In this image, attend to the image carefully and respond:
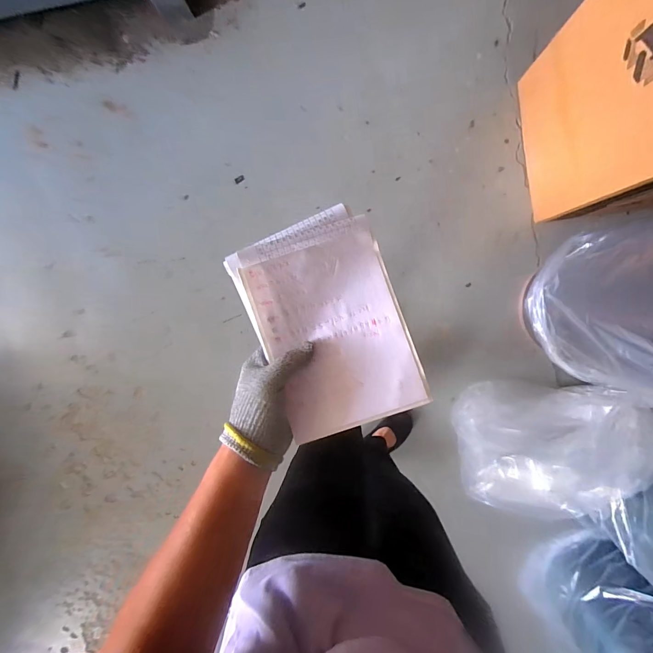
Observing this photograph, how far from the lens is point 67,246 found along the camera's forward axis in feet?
2.898

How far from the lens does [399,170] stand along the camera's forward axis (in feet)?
3.506

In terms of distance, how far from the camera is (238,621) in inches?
15.31

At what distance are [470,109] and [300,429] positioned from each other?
1064 mm

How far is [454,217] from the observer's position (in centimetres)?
106.9

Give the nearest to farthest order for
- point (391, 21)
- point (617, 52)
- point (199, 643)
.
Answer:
point (199, 643) → point (617, 52) → point (391, 21)

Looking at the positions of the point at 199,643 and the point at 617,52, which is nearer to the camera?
the point at 199,643

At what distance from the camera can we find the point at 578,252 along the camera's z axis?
2.862 feet

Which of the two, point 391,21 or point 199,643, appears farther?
point 391,21

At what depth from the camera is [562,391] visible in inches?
40.11

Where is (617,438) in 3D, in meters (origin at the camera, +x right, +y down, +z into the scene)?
(0.660, 0.253, 0.814)

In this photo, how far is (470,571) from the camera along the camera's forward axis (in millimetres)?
1068

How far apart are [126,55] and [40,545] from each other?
1.447 metres

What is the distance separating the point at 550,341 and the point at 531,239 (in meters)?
0.319

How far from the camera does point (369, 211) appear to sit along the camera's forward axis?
1.084m

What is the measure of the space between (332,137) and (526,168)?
559 mm

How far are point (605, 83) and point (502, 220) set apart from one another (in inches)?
14.67

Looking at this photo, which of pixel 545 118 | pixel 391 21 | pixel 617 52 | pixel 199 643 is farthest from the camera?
pixel 391 21

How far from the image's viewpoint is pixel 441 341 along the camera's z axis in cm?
112.8

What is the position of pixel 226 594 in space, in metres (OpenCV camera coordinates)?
(-0.089, 0.238, 0.319)

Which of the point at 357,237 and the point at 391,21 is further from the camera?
the point at 391,21

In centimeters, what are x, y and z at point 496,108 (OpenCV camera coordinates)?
(47.7, -61.3, 101.0)

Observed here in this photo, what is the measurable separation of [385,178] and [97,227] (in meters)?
0.807
